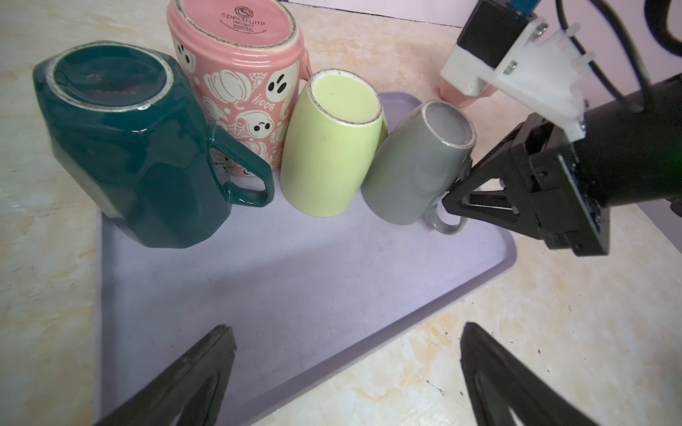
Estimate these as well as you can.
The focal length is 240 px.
fingers -> the grey mug near column 416, row 162: lateral, vertical, depth? Roughly is fine. -> 6cm right, 3cm up, 13cm forward
Checking alignment with the lavender tray near column 295, row 277: does the arm go left or right? -> Left
Forward distance along the gripper's pointing direction, fingertips to the lavender tray near column 295, row 277? Roughly is fine. -> Around 9cm
